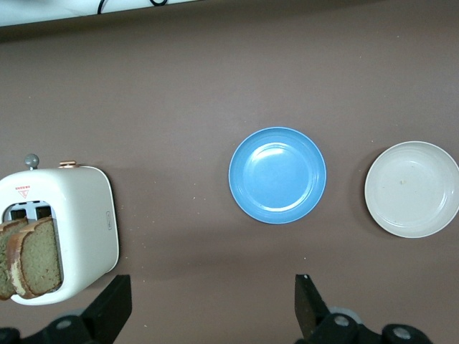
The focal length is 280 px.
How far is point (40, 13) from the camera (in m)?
0.564
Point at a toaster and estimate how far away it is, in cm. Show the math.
Location: (72, 193)
Endpoints: (51, 168), (69, 298)
Apparent size = sqrt((69 - 51)**2 + (298 - 168)**2) = 131 px
Actual size ~ 21.4 cm
Depth = focal length * actual size / apparent size = 280 * 21.4 / 131 = 45.7 cm
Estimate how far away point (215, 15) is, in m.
0.586
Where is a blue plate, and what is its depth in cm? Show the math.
Location: (277, 171)
Endpoints: (229, 175), (325, 175)
Apparent size = 325 - 229 = 96 px
Actual size ~ 19.9 cm
Depth = focal length * actual size / apparent size = 280 * 19.9 / 96 = 58.0 cm
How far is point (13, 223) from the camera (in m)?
0.425
